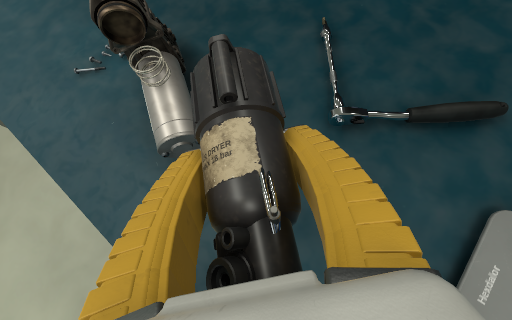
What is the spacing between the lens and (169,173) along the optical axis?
136mm

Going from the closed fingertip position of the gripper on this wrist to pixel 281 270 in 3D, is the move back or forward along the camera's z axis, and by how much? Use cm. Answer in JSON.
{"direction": "back", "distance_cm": 6.6}

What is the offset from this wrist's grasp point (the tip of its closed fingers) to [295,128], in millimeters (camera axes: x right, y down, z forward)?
(32, -19, -13)

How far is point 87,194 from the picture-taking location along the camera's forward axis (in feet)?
1.15

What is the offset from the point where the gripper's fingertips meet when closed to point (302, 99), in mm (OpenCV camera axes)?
(76, -90, 188)

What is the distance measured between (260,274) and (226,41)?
0.424 ft

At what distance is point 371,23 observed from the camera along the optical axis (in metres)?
0.39

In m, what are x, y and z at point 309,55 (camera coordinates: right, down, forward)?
(0.087, -0.169, 0.382)

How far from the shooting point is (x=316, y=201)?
0.307ft

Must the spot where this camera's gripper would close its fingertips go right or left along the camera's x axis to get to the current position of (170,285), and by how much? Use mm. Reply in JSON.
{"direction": "left", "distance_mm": 21}

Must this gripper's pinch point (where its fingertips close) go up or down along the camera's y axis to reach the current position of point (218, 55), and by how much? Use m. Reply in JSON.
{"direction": "up", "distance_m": 0.059}

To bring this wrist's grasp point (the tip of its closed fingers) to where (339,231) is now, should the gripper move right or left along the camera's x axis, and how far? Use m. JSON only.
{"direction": "right", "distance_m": 0.031}

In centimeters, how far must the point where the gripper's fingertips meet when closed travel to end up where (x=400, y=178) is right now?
22.9

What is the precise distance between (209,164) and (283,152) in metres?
0.04

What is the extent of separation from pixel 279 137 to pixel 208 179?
0.153 ft

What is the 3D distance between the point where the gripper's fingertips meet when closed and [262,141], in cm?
4.4

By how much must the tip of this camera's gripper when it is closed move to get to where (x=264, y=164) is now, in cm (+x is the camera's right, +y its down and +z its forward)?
(1.0, 0.4, -4.8)

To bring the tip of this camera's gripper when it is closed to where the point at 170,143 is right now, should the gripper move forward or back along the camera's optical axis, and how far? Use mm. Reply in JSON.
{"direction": "forward", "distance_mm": 132}

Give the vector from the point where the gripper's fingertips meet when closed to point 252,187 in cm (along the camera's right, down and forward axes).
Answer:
(0.4, 1.5, -5.5)

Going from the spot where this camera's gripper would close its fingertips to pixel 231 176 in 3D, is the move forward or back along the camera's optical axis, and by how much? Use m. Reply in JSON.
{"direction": "back", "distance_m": 0.051}
